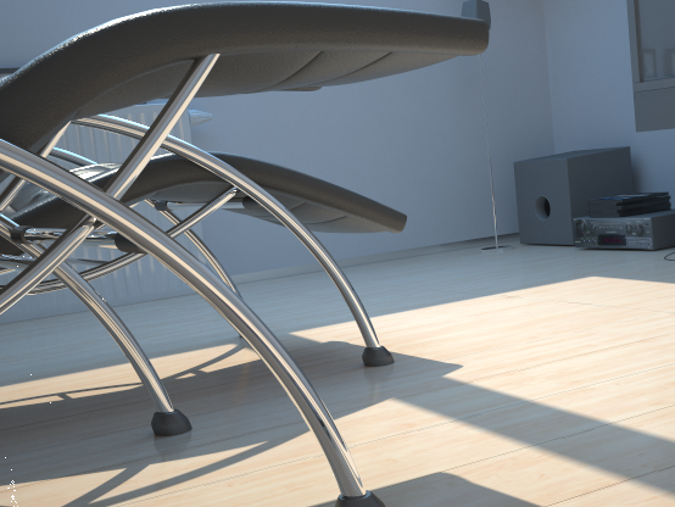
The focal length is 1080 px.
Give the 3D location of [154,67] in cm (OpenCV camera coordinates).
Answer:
(-23, -23, 137)

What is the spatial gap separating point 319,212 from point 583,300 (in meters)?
1.00

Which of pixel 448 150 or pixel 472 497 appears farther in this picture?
pixel 448 150

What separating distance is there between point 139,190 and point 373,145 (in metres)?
2.87

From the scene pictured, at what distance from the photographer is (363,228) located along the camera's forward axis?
9.23 feet

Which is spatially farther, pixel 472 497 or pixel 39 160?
pixel 472 497

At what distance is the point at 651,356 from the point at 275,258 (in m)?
2.75

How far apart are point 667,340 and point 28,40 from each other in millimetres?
2930

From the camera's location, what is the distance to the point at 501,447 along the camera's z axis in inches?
69.5

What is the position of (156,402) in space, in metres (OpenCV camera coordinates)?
(-0.35, 0.29, 2.12)

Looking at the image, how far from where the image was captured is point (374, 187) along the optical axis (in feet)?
16.9

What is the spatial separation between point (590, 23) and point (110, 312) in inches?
151

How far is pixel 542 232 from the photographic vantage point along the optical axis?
5.09 metres

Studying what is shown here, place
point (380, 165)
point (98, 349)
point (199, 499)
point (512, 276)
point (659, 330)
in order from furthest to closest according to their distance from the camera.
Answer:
point (380, 165) → point (512, 276) → point (98, 349) → point (659, 330) → point (199, 499)

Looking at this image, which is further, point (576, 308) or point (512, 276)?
point (512, 276)

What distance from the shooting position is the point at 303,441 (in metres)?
1.95

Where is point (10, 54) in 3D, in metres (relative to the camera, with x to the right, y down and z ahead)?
(-1.27, -0.78, 4.35)

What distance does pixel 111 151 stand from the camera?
14.5ft

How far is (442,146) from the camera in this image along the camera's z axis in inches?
209

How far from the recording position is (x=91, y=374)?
9.51 feet

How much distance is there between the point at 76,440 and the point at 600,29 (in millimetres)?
3850

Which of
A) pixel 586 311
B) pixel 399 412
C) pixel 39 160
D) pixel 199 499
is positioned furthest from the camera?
pixel 586 311
